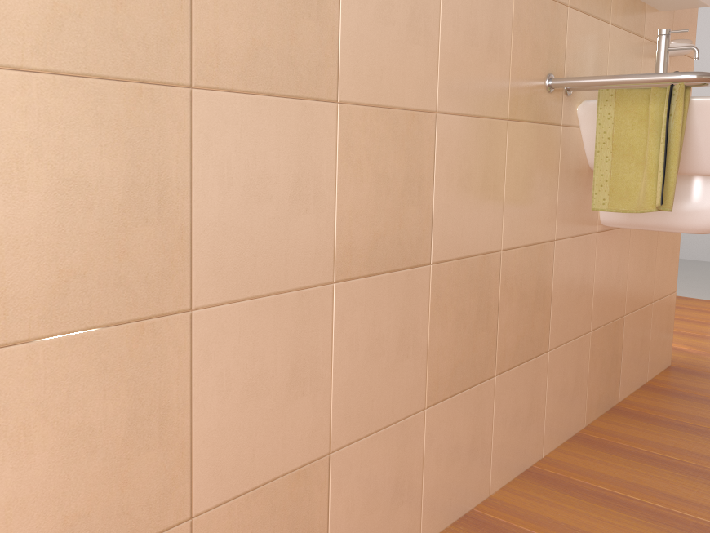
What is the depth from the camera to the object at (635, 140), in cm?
158.9
